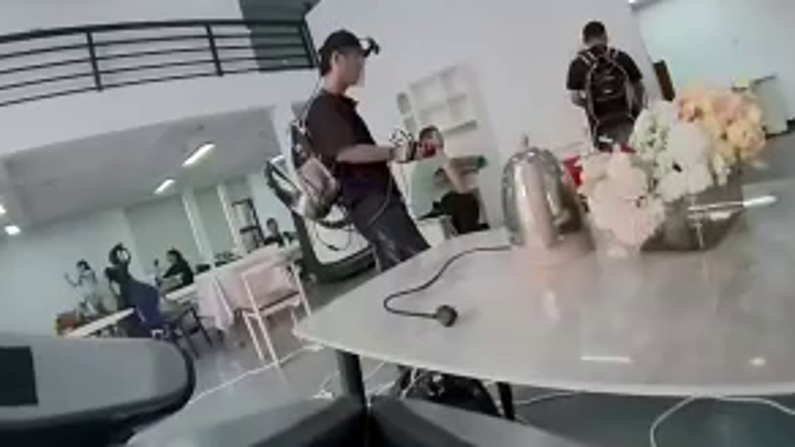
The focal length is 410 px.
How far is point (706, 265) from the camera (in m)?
0.451
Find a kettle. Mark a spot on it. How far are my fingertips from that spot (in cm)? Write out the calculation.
Where the fingertips would meet: pixel (340, 390), depth ≈ 10.7 cm
Kettle: pixel (540, 208), depth ≈ 67.8 cm
Ahead = object depth - fingertip depth = 67.8 - 10.7 = 57.1 cm
Right of the fingertips ≈ 30.7 cm
Down from the fingertips ≈ -3.4 cm
Straight-line distance = sqrt(ahead^2 + right^2 + down^2) = sqrt(57.1^2 + 30.7^2 + (-3.4)^2) = 64.9 cm
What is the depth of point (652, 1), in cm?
448.1
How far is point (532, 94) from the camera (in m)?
3.725
